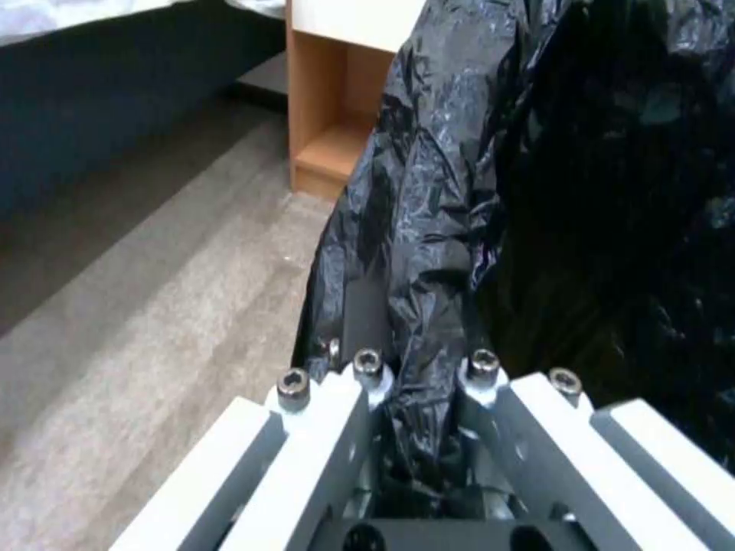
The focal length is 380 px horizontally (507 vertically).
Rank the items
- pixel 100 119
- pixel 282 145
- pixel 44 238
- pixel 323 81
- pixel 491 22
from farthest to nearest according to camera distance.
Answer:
pixel 282 145, pixel 323 81, pixel 44 238, pixel 100 119, pixel 491 22

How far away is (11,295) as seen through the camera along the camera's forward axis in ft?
1.978

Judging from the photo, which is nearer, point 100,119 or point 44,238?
point 100,119

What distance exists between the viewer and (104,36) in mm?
485

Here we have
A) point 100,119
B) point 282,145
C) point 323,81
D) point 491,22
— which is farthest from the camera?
point 282,145

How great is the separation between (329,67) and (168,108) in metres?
0.420

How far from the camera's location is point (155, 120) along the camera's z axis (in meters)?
0.608

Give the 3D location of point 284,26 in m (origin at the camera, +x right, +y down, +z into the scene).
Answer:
(-0.202, -0.451, 0.905)

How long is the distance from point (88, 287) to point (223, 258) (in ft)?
0.727

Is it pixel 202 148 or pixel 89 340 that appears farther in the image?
pixel 202 148

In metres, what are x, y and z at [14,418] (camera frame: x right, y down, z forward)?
(-0.458, 0.142, 0.477)

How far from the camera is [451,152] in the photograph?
11.1cm

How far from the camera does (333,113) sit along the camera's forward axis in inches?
39.47

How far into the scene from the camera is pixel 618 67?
15.0 centimetres

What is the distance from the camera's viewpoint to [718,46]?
0.451 feet

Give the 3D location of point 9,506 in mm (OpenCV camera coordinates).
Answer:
(-401, 197, 414)

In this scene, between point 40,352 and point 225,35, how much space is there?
0.510 metres

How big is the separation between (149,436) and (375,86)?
32.68 inches

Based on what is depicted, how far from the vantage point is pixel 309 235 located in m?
0.791

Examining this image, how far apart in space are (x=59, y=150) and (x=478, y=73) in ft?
1.823

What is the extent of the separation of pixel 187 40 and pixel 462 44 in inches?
25.72

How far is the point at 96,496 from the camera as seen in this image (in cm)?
42.9

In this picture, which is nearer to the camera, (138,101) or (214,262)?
(138,101)
